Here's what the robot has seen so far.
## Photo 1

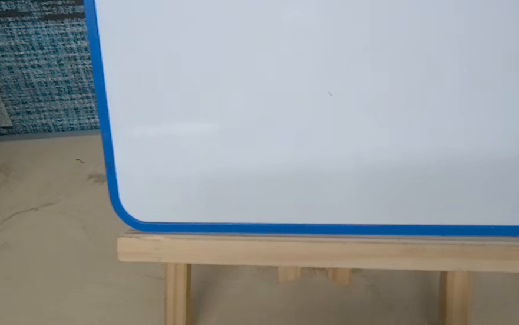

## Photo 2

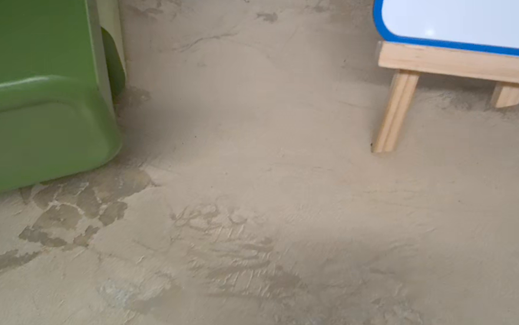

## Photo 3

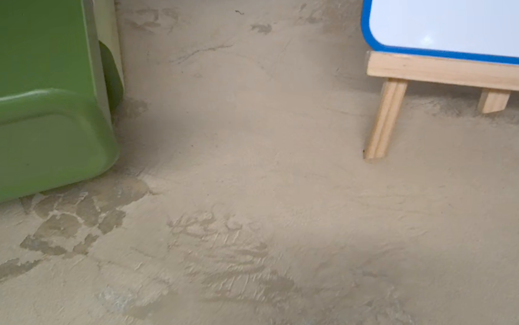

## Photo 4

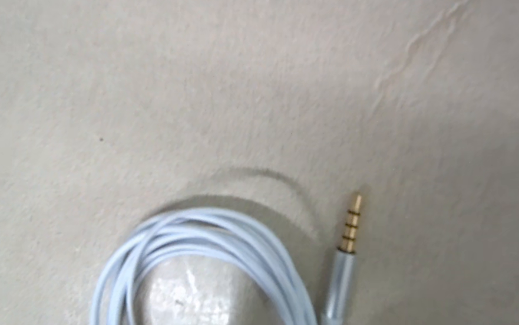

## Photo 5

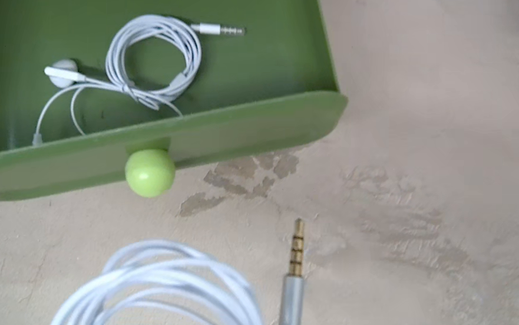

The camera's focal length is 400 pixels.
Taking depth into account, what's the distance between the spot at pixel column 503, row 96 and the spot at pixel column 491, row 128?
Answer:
I get 0.030 meters.
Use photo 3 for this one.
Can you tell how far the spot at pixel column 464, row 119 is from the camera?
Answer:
Somewhere near 0.347 meters.
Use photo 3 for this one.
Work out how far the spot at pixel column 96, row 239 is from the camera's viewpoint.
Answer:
It's 0.286 meters away.
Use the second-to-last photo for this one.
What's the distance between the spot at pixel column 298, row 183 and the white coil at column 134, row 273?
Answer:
Approximately 0.054 meters.
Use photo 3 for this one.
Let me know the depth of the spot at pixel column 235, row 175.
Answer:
The camera is 0.316 meters from the spot at pixel column 235, row 175.
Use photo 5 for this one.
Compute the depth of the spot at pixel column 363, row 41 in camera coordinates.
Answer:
Estimated at 0.333 meters.
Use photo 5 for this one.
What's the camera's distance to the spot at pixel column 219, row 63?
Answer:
0.247 meters from the camera.
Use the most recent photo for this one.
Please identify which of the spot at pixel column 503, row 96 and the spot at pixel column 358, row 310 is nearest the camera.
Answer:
The spot at pixel column 358, row 310 is nearer.
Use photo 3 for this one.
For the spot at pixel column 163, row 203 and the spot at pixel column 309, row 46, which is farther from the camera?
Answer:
That would be the spot at pixel column 309, row 46.
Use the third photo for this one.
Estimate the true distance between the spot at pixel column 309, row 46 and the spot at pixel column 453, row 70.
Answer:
I'd say 0.178 meters.
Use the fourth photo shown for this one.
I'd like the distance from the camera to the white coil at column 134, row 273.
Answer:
0.117 meters.
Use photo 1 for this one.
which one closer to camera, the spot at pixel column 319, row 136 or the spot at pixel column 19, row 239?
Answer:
That's the spot at pixel column 319, row 136.
